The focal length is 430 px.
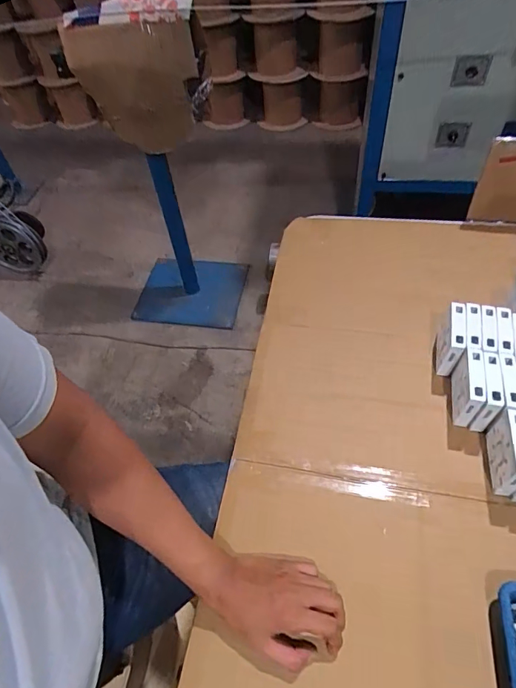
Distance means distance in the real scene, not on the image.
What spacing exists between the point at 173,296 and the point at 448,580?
148.6 centimetres

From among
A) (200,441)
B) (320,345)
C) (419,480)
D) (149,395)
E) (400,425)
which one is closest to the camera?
(419,480)

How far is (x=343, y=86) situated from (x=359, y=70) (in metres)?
0.21

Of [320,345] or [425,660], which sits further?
[320,345]

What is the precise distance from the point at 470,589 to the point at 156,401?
1221mm

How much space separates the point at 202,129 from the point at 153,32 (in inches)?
62.01

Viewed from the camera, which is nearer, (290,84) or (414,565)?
(414,565)

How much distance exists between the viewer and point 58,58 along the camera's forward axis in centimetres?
107.5

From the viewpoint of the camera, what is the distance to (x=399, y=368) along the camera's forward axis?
2.399 ft

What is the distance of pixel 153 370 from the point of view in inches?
65.30

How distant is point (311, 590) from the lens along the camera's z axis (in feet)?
1.65

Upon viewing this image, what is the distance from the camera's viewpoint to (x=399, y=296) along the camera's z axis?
81.3cm

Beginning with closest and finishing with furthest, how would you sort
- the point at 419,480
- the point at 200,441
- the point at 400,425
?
the point at 419,480
the point at 400,425
the point at 200,441

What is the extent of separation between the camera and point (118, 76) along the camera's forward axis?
1040 millimetres

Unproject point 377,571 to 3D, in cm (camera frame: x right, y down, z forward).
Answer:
(15.1, 28.9, 55.5)

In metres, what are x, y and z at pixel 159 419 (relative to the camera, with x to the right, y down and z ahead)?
(-0.351, 0.268, 1.500)

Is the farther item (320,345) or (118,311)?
(118,311)

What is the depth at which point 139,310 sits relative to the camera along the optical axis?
71.10 inches

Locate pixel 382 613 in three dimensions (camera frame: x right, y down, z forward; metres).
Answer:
(0.149, 0.325, 0.529)

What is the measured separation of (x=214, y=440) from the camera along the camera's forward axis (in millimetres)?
1436

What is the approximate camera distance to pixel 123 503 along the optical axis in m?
0.46

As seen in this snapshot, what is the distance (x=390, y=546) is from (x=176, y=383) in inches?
45.33

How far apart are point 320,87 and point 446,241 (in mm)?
1933
